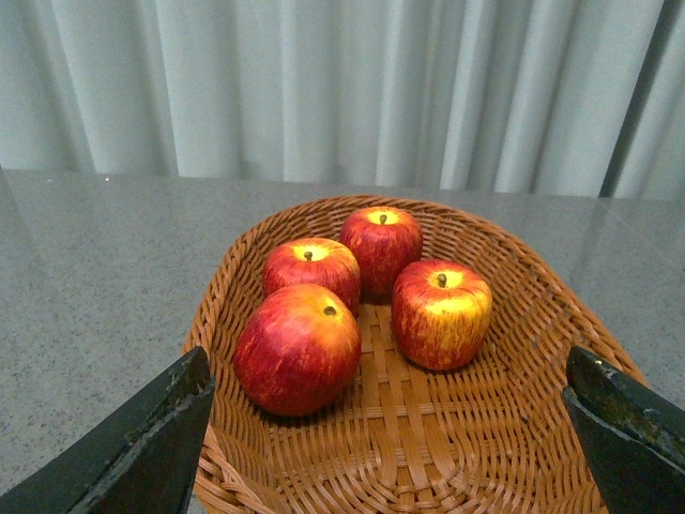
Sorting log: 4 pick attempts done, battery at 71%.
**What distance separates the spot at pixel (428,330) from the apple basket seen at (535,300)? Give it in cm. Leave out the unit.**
9.0

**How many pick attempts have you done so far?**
4 pick attempts

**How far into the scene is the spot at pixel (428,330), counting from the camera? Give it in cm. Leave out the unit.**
27.5

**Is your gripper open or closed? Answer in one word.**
Open

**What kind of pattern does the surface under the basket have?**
It is grey with fine dark speckles.

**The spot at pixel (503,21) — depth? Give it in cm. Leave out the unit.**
56.7

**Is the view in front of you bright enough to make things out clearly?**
Yes, the scene is evenly lit and clear enough to make things out.

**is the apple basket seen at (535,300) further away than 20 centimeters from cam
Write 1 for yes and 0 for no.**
1

